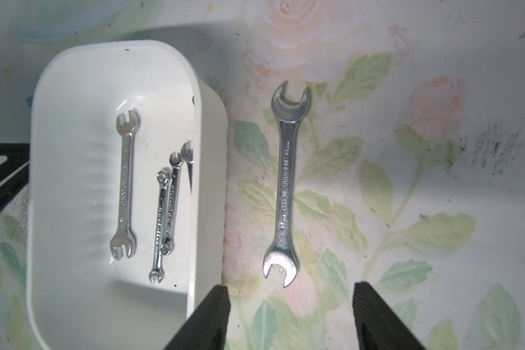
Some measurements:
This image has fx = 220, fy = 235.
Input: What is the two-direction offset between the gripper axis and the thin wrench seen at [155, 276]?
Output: 13.8 centimetres to the left, 11.8 centimetres down
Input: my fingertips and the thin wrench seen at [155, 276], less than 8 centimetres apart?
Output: no
